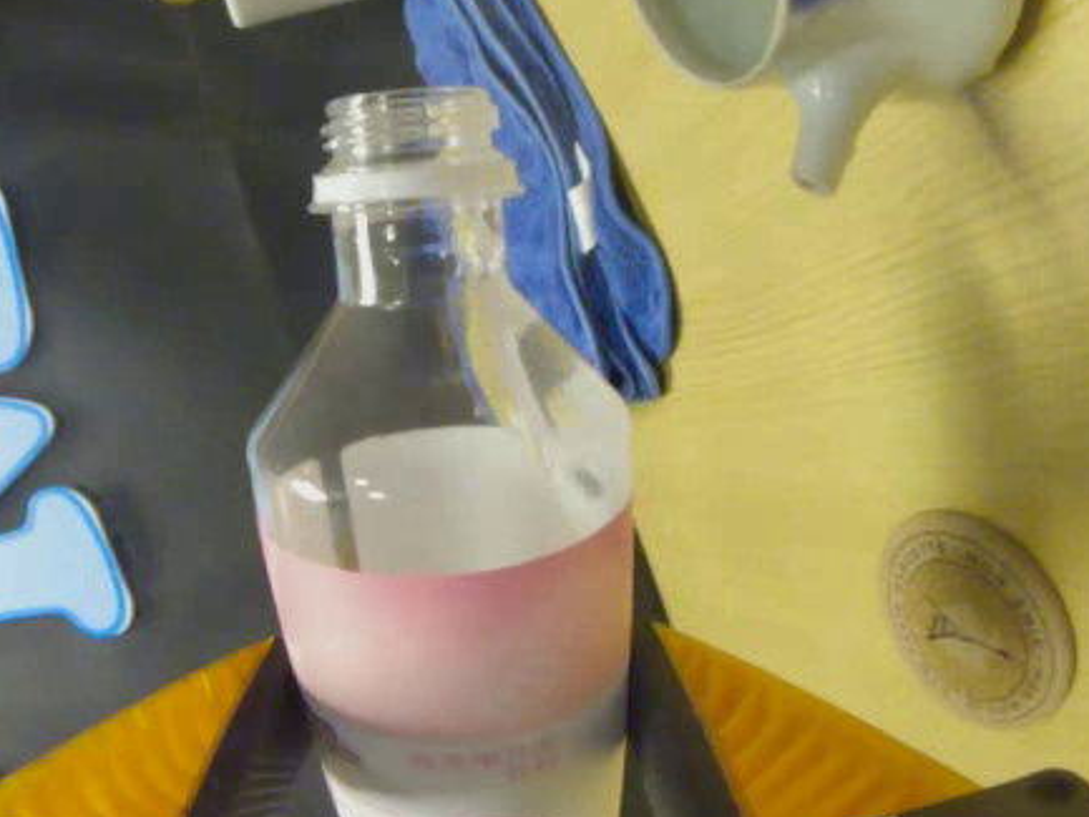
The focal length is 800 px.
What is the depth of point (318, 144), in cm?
56.3
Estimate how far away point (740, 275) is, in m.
0.333
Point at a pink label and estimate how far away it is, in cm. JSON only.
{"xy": [479, 654], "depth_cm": 9.9}
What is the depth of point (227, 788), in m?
0.088
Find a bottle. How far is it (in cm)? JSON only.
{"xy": [446, 428], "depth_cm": 10.1}
